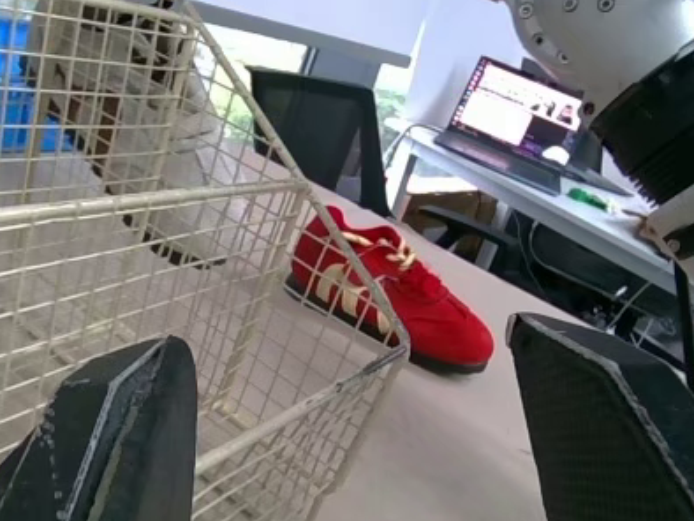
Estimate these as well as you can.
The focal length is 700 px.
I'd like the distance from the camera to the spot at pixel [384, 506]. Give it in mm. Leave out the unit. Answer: 329
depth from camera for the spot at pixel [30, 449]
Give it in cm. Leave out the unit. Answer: 6
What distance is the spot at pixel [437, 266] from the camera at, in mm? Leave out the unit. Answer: 688
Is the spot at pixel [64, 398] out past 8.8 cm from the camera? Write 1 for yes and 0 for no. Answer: 0
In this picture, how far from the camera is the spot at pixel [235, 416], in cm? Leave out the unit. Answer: 34
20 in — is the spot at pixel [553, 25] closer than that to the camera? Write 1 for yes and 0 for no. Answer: 1
